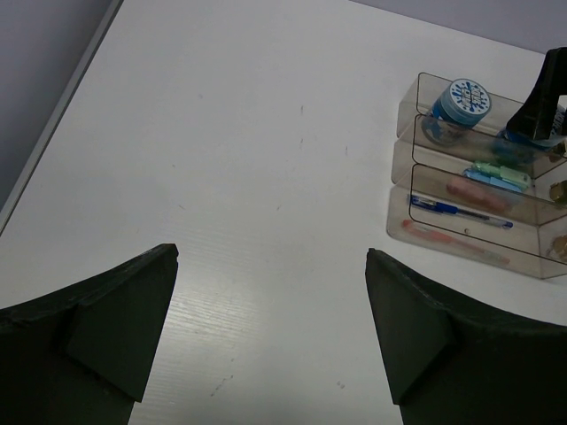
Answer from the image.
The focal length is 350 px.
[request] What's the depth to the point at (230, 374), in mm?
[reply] 354 mm
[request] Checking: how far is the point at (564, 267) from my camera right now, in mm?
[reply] 447 mm
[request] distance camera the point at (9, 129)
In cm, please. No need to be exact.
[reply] 42 cm
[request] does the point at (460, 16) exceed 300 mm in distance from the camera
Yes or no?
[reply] yes
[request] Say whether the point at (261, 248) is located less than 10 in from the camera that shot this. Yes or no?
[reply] no
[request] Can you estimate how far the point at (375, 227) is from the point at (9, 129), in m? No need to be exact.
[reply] 0.47 m
